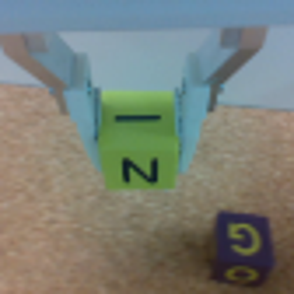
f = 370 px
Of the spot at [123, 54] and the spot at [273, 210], the spot at [123, 54] is higher.
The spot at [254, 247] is 0.035 meters above the work surface.
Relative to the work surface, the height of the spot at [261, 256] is 0.035 meters.
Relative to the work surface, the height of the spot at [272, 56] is 0.053 meters.
